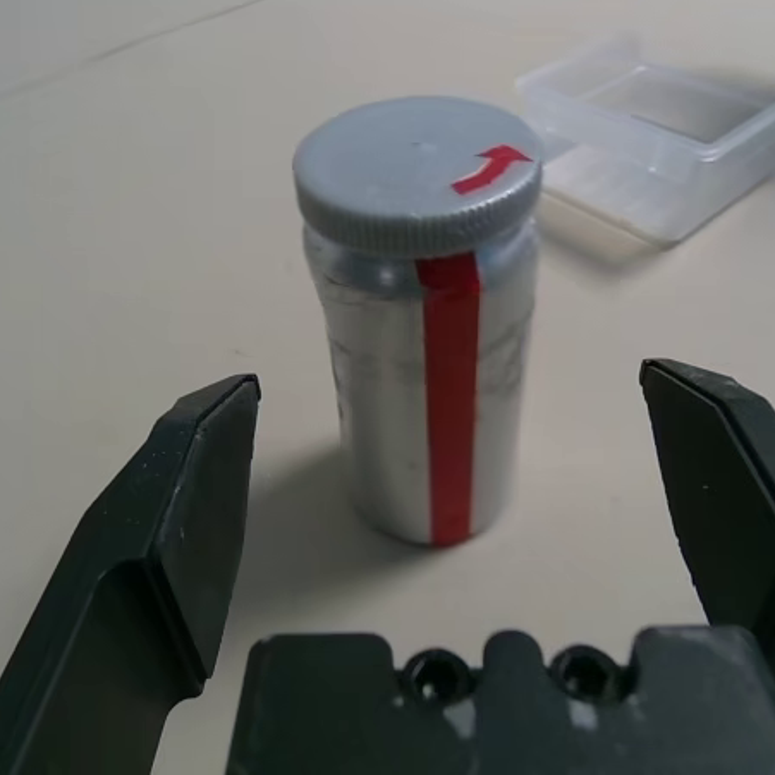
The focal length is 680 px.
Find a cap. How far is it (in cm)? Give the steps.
Position in the image: (447, 203)
Edges: (294, 176), (540, 176)
Apparent size = 540 − 294 = 246 px
Real size ≈ 4.9 cm
Distance from the camera = focal length × real size / apparent size = 680 × 4.9 / 246 = 13.5 cm
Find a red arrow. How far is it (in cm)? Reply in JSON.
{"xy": [500, 155], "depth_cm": 13.7}
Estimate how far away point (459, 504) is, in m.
0.193
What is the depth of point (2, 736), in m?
0.062
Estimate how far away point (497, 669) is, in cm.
6.3
